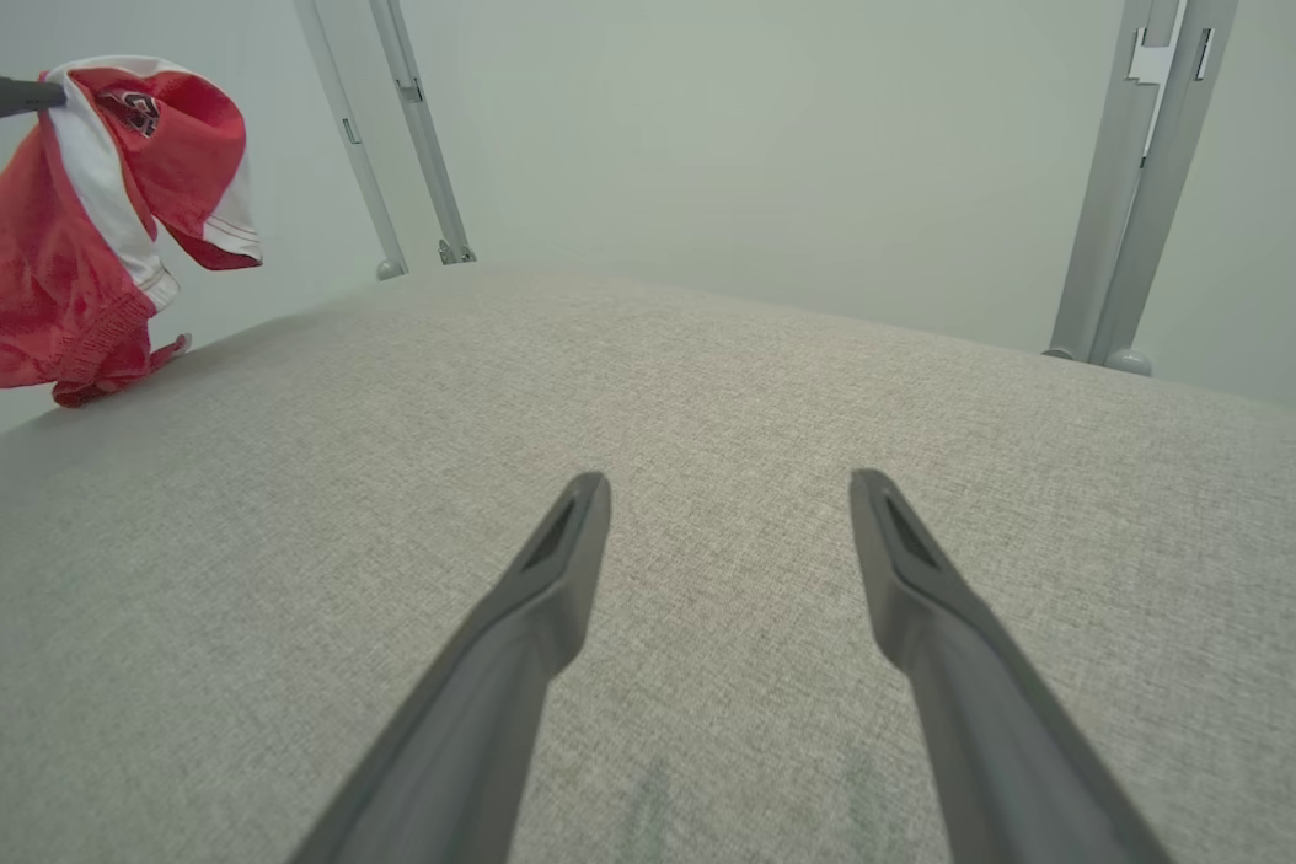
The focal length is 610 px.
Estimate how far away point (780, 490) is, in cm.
22.5
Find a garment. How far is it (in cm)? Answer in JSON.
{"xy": [70, 259], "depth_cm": 32.7}
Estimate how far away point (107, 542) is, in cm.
25.2
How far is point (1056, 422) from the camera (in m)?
0.255
